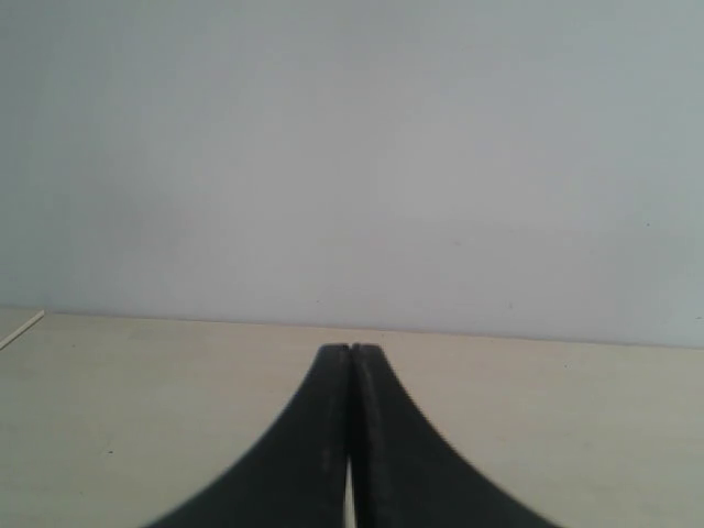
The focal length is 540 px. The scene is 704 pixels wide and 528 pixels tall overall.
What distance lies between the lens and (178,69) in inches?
23.29

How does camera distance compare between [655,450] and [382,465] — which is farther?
[655,450]

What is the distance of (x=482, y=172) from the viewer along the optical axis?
0.63 m

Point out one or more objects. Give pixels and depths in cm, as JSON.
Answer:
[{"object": "table", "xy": [133, 408], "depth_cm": 52.4}, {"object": "thin pale strip", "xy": [20, 328], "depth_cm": 66.7}]

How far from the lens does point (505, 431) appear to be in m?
0.52

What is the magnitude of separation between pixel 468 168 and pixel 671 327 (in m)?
0.35

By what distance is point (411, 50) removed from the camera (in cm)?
57.8

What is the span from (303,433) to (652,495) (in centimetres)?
47.6

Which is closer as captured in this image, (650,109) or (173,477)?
(173,477)

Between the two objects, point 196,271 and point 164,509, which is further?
point 196,271

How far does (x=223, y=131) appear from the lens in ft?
2.03

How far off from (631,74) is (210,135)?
0.47 m

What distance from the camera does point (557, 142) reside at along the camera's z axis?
2.017 feet

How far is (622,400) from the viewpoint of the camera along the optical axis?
0.58m

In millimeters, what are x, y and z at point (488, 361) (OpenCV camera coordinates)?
(165, 144, 645)

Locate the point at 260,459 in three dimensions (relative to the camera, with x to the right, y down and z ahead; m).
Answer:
(-0.012, 0.029, 0.073)

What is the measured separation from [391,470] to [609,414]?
0.57 meters

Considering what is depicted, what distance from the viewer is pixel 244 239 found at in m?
0.67
